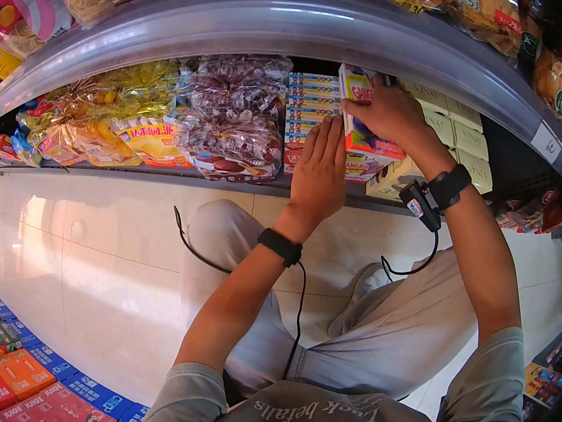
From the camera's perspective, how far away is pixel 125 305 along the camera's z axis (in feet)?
2.110

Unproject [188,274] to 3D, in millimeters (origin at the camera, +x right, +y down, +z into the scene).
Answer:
(-160, 113, 378)

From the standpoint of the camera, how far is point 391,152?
1.020 ft

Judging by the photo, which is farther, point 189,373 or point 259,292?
point 259,292

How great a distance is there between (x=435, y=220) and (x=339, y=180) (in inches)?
5.94

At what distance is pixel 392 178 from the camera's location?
0.374m

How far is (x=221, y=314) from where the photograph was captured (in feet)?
0.859

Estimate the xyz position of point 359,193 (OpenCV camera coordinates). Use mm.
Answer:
(176, -39, 505)

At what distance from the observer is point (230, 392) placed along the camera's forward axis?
29.4cm

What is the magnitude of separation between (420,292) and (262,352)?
258mm

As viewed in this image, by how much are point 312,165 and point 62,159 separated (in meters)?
0.706

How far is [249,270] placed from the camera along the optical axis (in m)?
0.287

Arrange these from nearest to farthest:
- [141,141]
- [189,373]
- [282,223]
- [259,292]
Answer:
[189,373] → [259,292] → [282,223] → [141,141]

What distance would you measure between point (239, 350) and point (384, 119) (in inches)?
15.12

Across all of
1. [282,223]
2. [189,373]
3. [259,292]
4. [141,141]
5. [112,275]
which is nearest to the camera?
[189,373]

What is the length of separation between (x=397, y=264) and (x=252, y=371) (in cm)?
54.7

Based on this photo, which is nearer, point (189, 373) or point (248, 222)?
point (189, 373)

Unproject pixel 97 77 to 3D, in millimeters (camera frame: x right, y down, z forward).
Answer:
(-347, -267, 295)

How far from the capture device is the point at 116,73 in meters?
0.269

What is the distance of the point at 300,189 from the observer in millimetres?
336

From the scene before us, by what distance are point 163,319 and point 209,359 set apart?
0.530 meters

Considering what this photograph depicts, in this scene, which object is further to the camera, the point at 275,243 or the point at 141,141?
the point at 141,141

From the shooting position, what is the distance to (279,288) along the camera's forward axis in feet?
2.116
